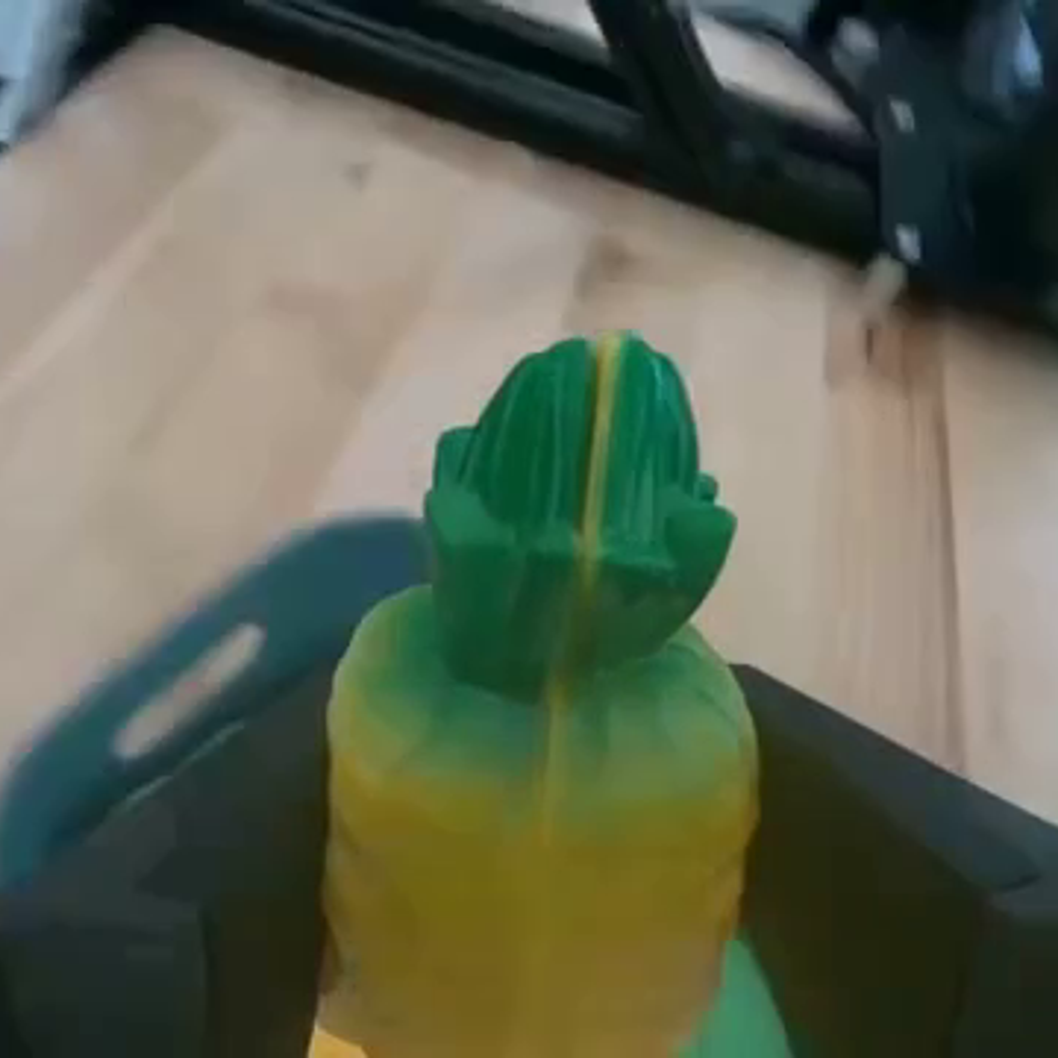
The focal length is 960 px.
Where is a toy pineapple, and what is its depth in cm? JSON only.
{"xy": [539, 733], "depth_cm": 7.8}
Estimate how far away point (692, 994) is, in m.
0.09
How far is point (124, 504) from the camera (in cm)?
24.4
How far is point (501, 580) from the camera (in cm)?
7.5
